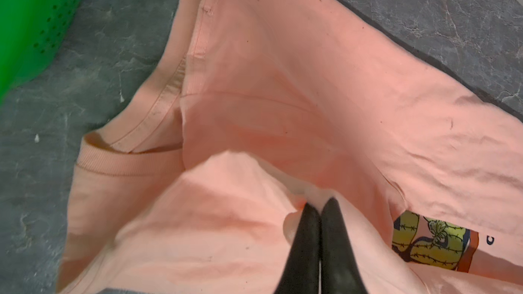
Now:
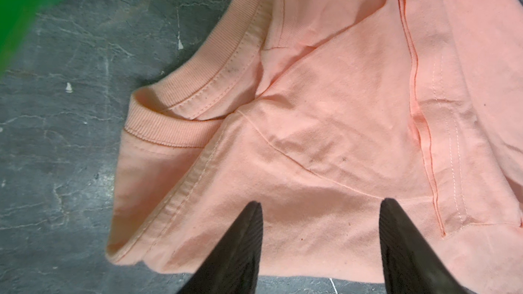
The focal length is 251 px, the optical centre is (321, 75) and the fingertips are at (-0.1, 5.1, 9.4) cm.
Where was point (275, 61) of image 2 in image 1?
[190, 104]
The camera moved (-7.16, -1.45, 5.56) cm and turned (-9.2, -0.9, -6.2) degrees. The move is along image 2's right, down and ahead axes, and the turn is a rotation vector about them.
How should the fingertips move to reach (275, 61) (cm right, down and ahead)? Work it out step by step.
In image 1: (190, 104)
Lens distortion: small
Without the rotation = (190, 104) rotated by (9.2, 0.9, 6.2) degrees = (195, 50)
Shift in x = 195 − 275 = -80 px
Pixels from centre = 195 − 321 = -126 px
Depth = (focal length × move right − pixels from centre × move ahead) / shift = (251 × (-7.16) − (-126) × 5.56) / (-80) = (-1797.16 − (-700.56)) / (-80) = -1096.6 / (-80) = 13.7 cm
Right of the camera = (x − centre x) × depth / focal length = (275 − 321) × 13.7 / 251 = -2.5 cm
Down from the camera = (y − centre y) × depth / focal length = (61 − 75) × 13.7 / 251 = -0.8 cm
From the fingertips = (right, down, depth) − fingertips = (-2.5, -0.8, 13.7) − (-0.1, 5.1, 9.4) = (-2.4, -5.9, 4.3) cm
Between the fingers? no
